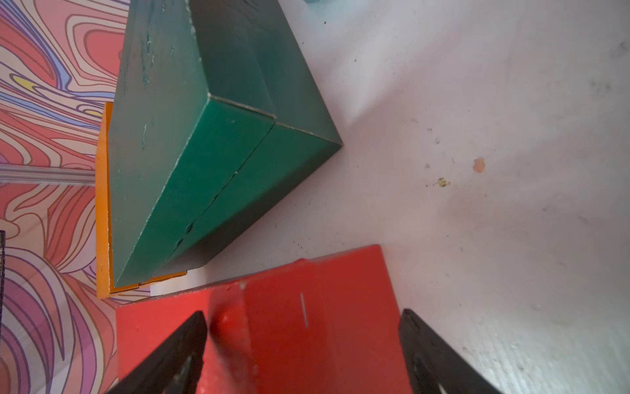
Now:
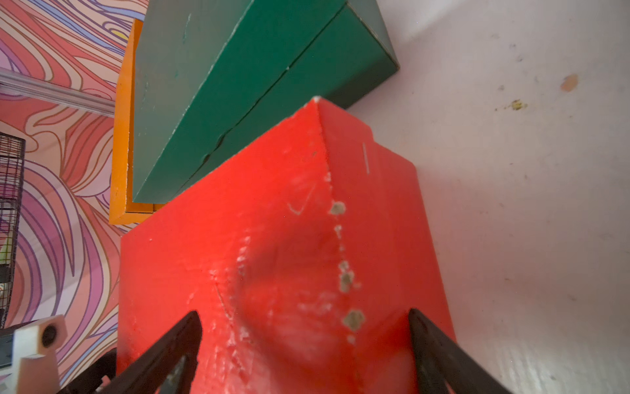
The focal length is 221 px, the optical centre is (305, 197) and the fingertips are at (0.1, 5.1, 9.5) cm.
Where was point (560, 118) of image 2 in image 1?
[478, 195]
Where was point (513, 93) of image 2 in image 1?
[437, 171]
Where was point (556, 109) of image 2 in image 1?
[474, 188]
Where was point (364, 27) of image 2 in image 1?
[299, 131]
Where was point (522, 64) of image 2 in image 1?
[440, 146]
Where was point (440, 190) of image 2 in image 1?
[393, 258]
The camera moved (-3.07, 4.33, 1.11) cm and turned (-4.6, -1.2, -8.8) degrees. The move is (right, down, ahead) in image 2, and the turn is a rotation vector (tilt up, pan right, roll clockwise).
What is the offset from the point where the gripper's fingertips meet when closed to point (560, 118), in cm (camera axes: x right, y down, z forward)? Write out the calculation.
Match in image 1: (478, 195)
Lens distortion: small
Without the rotation = (478, 195) rotated by (4.6, 1.2, 8.8) degrees = (485, 204)
Parallax in y = 204 - 118 = 86 px
Pixels from centre = 204 - 197 = 7 px
Depth = (focal length * move down - pixels from centre * move ahead) / parallax = (221 * 4.33 - 7 * 1.11) / 86 = (956.93 - 7.77) / 86 = 949.16 / 86 = 11.0 cm
Right of the camera: about 12.7 cm
Down from the camera: about -3.7 cm
Offset = (right, down, depth) - fingertips = (12.7, -3.7, 11.0) - (0.1, 5.1, 9.5) = (12.6, -8.8, 1.5) cm
Would closing now pinch that exact spot? no
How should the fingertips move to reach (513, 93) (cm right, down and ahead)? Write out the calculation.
Match in image 1: (437, 171)
Lens distortion: small
Without the rotation = (437, 171) rotated by (4.6, 1.2, 8.8) degrees = (448, 174)
Parallax in y = 174 - 93 = 81 px
Pixels from centre = 174 - 197 = -23 px
Depth = (focal length * move down - pixels from centre * move ahead) / parallax = (221 * 4.33 - (-23) * 1.11) / 81 = (956.93 - (-25.53)) / 81 = 982.46 / 81 = 12.1 cm
Right of the camera: about 11.4 cm
Down from the camera: about -5.3 cm
Offset = (right, down, depth) - fingertips = (11.4, -5.3, 12.1) - (0.1, 5.1, 9.5) = (11.3, -10.4, 2.6) cm
Would closing now pinch that exact spot? no
